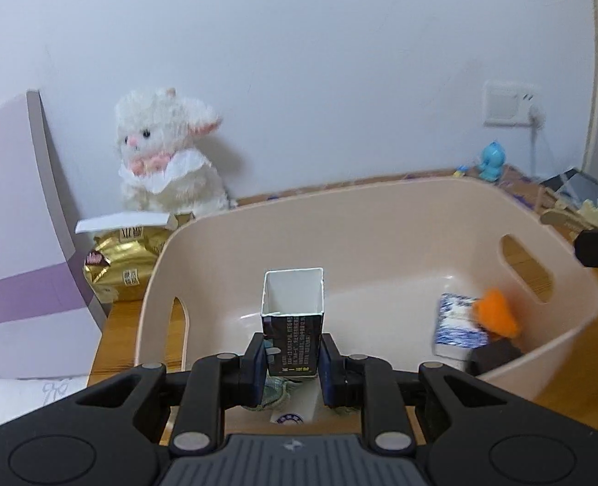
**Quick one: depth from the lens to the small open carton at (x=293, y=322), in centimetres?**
It's 13.3 centimetres away.

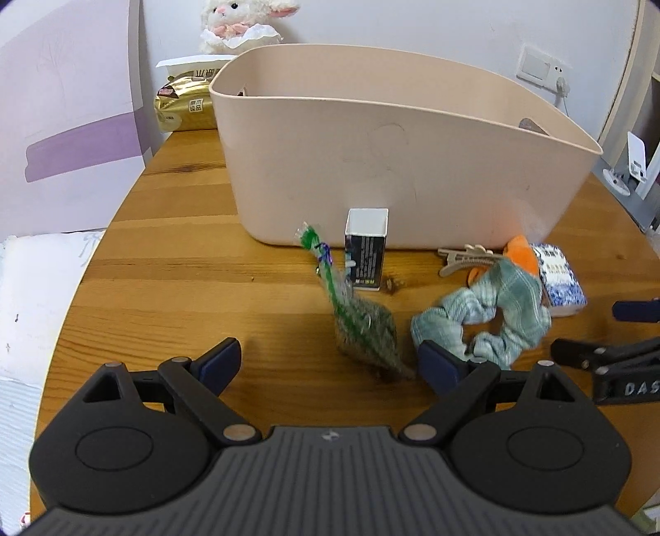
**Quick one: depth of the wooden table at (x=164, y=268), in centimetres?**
It's 20.6 centimetres away.

